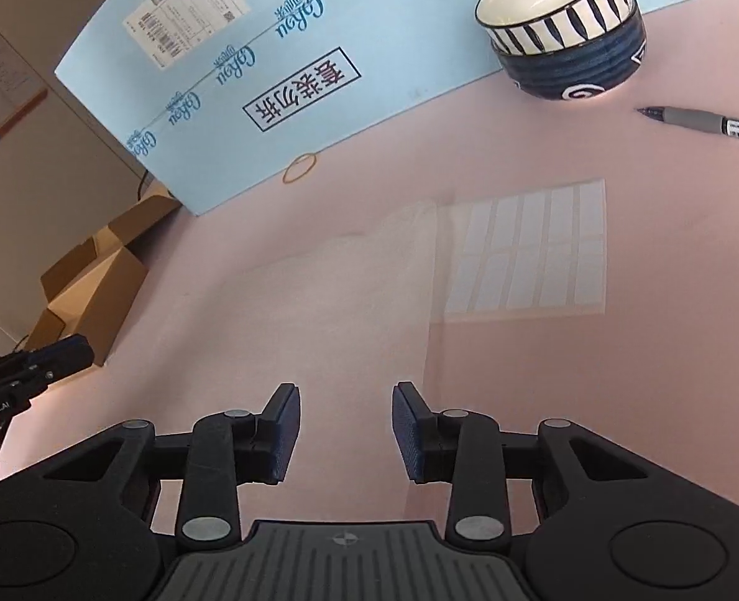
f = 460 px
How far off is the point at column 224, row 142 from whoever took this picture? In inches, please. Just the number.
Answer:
18.8
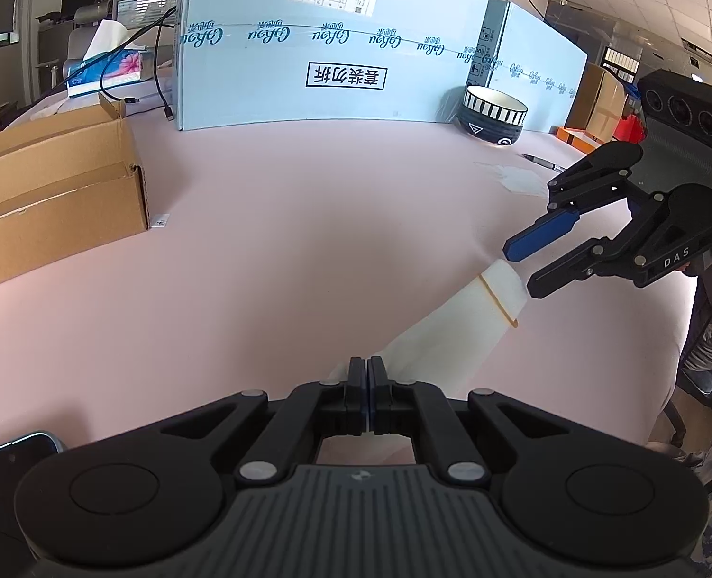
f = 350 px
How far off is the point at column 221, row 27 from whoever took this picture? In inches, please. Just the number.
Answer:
12.4
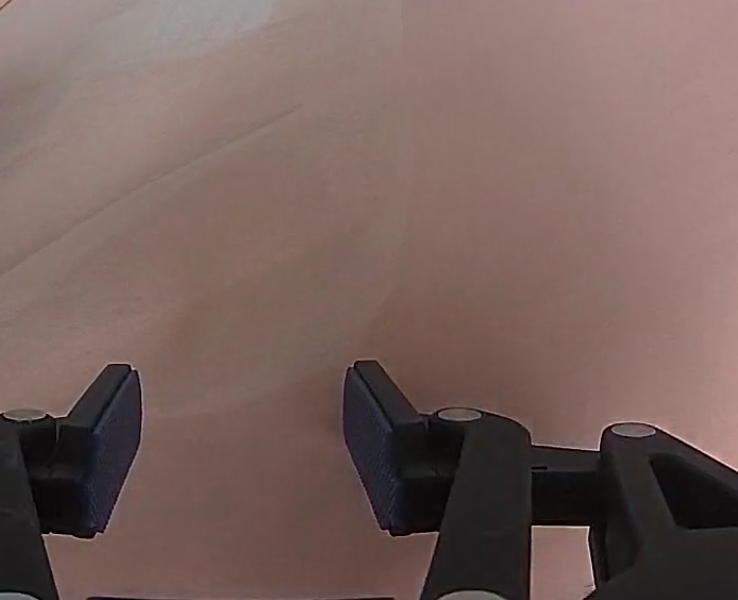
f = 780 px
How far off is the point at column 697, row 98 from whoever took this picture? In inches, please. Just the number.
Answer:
7.7
